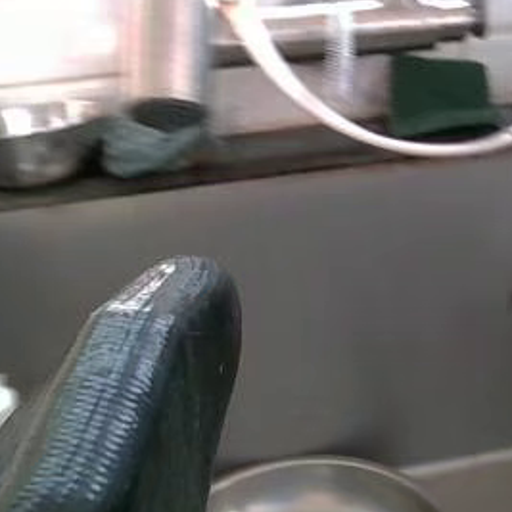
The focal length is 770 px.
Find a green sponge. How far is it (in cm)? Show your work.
Position in the image: (440, 96)
Edges: (392, 97), (490, 100)
Apparent span = √((490 - 392)² + (100 - 97)²) = 98 px
Real span ≈ 5.9 cm
Depth = focal length · real span / apparent span = 770 · 5.9 / 98 = 46.4 cm
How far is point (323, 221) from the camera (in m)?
0.43
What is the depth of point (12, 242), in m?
0.41
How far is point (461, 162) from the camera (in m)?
0.43
